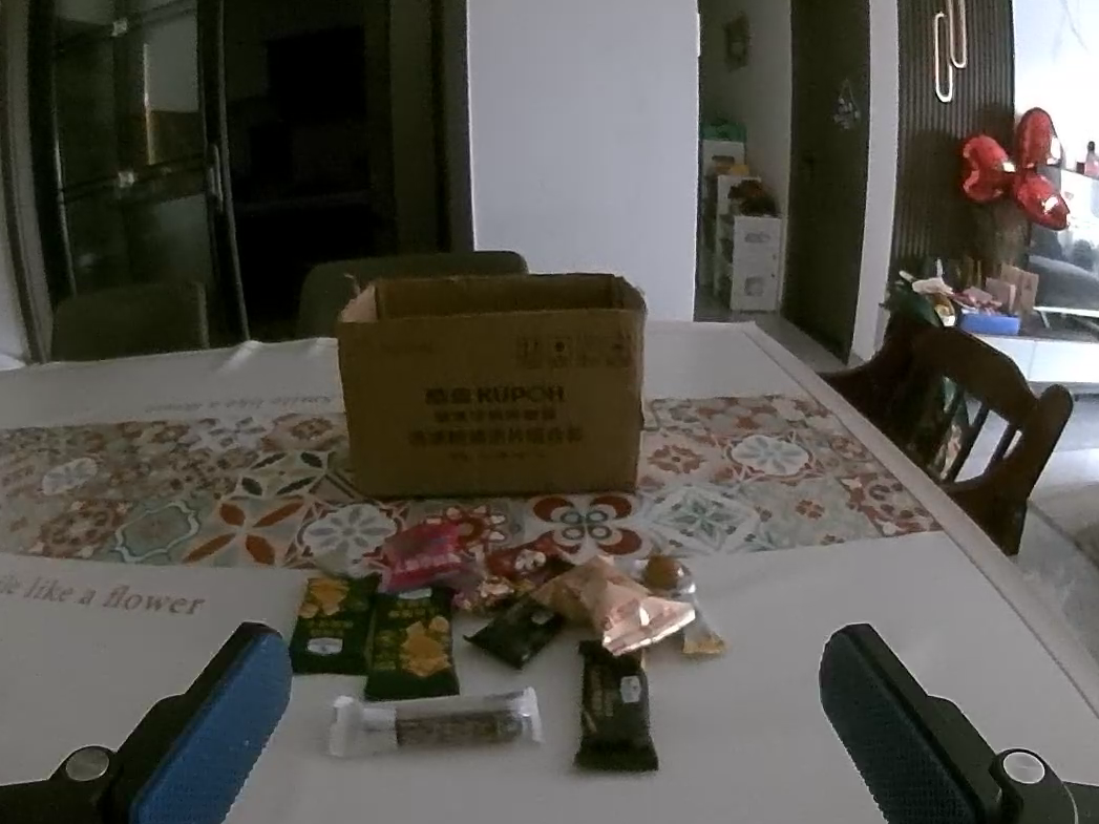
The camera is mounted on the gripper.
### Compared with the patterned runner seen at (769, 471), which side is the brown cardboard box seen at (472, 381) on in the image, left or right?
left

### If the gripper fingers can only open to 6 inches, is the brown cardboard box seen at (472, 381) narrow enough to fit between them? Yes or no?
no

